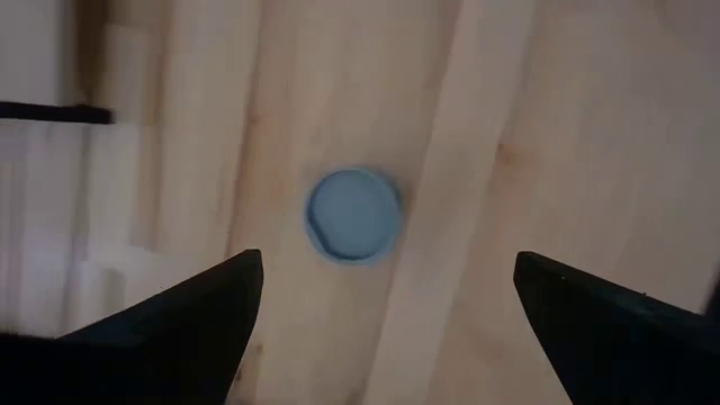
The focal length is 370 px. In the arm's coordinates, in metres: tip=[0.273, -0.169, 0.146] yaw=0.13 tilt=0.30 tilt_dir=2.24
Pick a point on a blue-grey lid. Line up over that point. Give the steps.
Blue-grey lid: pixel (353, 218)
Going straight down, the gripper lands at: (412, 210)
Gap right in the picture: about -0.039 m
Gap up in the picture: about -0.003 m
Picture right, in the arm's axes = (cos(yaw), sin(yaw)) = (cos(0.13), sin(0.13)) = (0.992, 0.130)
Picture up, in the arm's axes = (-sin(yaw), cos(yaw)) = (-0.130, 0.992)
Move = gap right * picture right + gap up * picture up = -0.039 * (0.992, 0.130) + (-0.003) * (-0.130, 0.992) = (-0.038, -0.008) m
Target = tip + move = (0.273, -0.169) + (-0.038, -0.008) = (0.235, -0.177) m
Length of the move = sqrt((-0.038)^2 + (-0.008)^2) = 0.039 m
Lined up before the move (within 0.02 m)? 0.039 >= 0.02, so no
